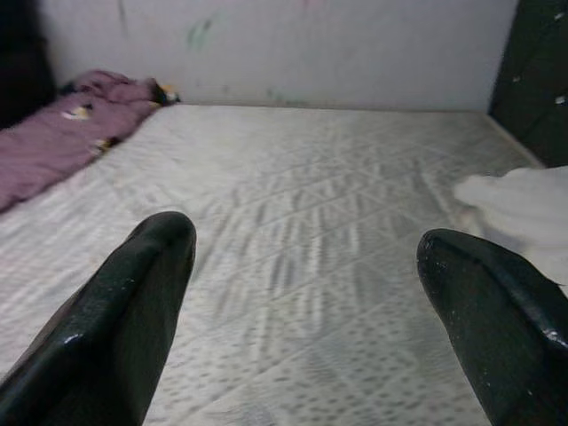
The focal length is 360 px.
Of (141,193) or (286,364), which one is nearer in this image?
(286,364)

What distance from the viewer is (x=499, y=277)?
68 millimetres

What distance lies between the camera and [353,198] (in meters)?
0.819

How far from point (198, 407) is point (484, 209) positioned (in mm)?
531

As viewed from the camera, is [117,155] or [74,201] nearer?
[74,201]

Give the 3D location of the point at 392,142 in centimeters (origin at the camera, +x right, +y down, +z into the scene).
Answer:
(32.5, -21.4, 110.1)

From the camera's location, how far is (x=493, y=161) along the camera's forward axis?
980mm

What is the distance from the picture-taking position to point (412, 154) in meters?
1.021

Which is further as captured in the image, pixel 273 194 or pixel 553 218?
pixel 273 194

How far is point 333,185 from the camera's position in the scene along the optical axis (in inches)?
34.36

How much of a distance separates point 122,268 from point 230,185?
0.822m

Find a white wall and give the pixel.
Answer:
(284,45)

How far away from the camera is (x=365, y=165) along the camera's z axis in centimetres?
96.3

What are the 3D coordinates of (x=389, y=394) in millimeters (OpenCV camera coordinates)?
(123, 218, 429)

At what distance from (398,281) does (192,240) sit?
0.545 m

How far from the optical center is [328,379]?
44.6 centimetres

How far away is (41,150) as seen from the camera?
1.042 meters

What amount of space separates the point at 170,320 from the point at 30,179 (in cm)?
102.1
